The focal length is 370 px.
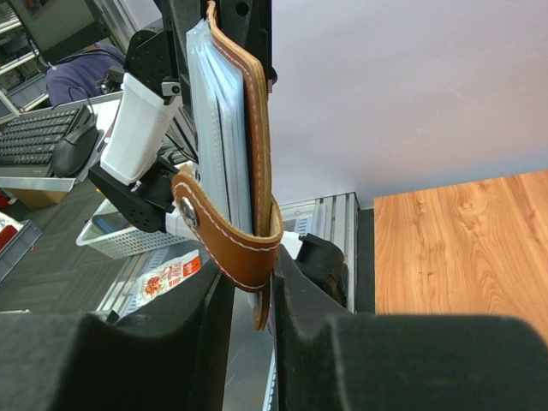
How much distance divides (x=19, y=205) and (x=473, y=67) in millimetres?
4820

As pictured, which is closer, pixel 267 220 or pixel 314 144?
pixel 267 220

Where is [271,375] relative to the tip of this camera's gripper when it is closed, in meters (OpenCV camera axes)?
(0.003, 0.238, 0.407)

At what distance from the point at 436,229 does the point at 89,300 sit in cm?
225.9

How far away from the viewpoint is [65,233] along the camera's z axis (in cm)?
321.7

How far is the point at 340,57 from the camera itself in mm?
640

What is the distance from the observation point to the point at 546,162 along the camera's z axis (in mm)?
689

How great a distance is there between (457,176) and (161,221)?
58.0cm

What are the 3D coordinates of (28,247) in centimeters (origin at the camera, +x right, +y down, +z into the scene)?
(-219.3, 37.9, 323.8)

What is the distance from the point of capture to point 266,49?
0.245 meters

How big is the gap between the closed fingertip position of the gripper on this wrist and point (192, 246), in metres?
0.763

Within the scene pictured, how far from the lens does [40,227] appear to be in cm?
351.9

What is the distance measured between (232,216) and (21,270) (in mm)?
3557

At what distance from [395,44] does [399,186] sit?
29.3 cm

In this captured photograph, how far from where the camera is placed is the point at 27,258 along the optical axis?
3.119 m

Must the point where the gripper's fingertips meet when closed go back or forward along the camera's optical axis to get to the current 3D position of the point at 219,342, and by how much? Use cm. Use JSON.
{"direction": "back", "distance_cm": 5.0}

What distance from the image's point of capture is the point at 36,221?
12.089 ft

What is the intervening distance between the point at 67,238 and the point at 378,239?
10.269 feet

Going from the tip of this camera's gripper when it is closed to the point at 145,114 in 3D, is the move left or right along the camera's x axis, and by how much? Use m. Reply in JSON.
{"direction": "left", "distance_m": 0.135}

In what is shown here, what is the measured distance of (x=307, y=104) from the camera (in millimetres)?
707

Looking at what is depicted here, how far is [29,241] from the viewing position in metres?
3.258

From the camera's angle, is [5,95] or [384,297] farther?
[5,95]

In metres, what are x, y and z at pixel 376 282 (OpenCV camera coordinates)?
(0.171, 0.129, 0.618)

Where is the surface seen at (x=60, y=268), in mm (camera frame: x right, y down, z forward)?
(-1625, 478, 2763)

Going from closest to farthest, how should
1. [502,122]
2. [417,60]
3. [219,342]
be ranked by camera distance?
[219,342] < [417,60] < [502,122]

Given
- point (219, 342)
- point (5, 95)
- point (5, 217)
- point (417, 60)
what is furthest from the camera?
point (5, 95)
